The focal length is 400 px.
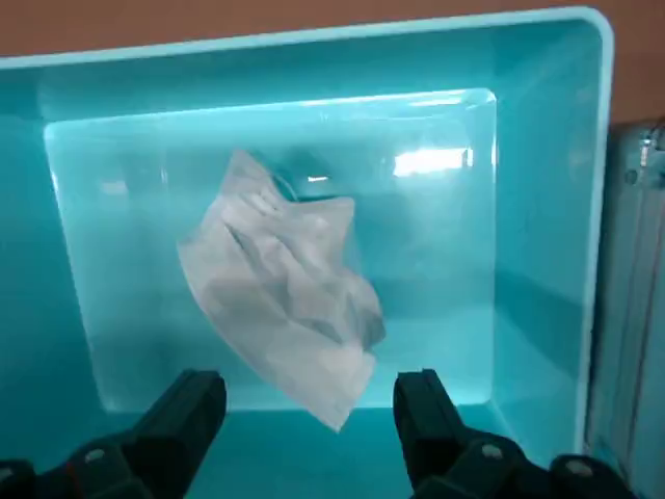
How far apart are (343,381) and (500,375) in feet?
0.385

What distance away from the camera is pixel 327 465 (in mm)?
253

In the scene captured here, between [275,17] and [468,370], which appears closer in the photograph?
[275,17]

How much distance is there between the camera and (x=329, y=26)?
24.5cm

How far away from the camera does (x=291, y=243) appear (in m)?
0.261

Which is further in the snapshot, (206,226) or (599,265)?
(206,226)

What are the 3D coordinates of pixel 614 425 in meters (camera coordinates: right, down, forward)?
(0.118, 0.072, 0.168)

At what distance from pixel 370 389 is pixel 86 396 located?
0.212 meters

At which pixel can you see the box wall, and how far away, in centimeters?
(541, 259), 20.8 centimeters

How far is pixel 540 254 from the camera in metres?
0.209

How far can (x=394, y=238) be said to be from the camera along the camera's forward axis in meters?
0.269

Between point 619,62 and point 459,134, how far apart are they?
10.2 cm

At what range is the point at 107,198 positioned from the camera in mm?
275

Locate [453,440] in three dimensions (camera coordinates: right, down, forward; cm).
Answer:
(2.9, 4.6, 9.9)

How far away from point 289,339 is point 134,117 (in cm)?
17.7

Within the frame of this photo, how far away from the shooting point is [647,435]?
0.150 metres

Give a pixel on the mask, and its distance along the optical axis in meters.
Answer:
[286, 297], 0.253 meters

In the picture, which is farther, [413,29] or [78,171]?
[78,171]

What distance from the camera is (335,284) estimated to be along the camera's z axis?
0.796ft
